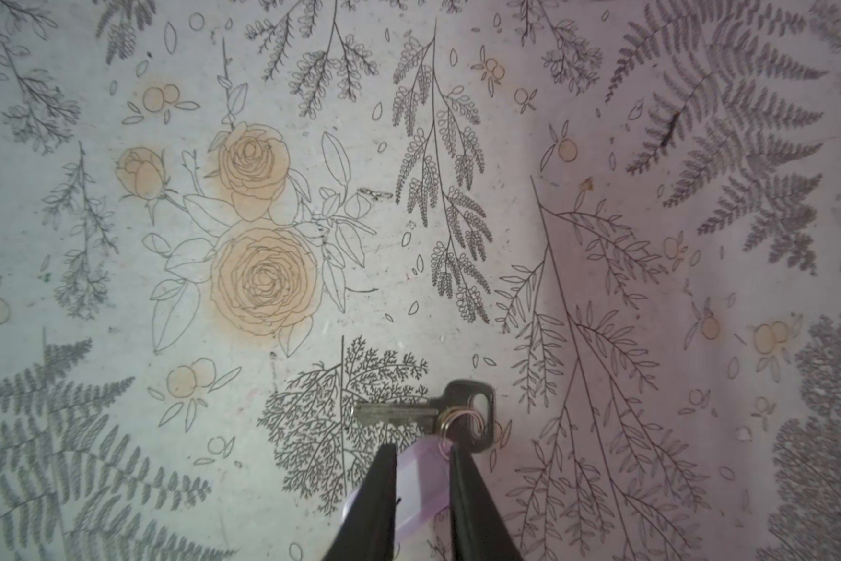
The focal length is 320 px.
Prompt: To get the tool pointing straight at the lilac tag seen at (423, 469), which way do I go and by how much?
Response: Move 0.1cm right and 2.3cm down to align with the lilac tag seen at (423, 469).

